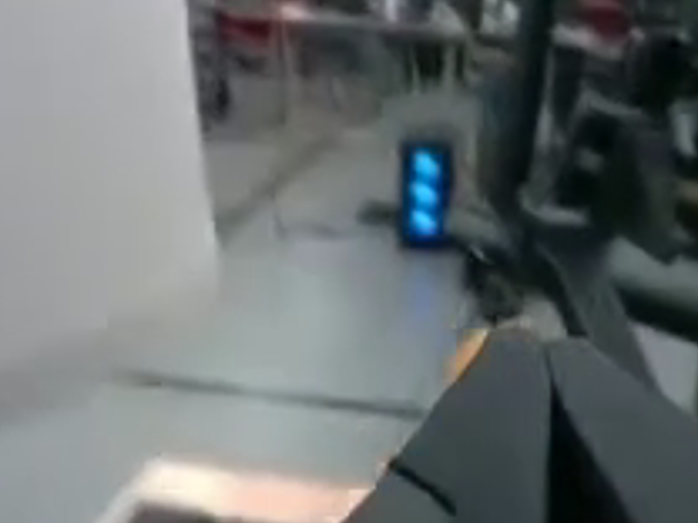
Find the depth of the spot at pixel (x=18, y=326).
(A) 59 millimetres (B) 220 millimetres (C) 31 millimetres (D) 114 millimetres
B
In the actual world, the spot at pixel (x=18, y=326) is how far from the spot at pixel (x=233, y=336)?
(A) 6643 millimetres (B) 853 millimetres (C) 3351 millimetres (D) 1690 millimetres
C
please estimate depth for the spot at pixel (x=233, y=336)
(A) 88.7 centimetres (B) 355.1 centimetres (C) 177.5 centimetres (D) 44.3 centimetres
B
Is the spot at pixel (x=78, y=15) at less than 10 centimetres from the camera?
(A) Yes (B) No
B
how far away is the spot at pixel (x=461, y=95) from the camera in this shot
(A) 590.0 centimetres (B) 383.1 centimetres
A
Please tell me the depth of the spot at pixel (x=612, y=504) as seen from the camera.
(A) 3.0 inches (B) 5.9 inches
A
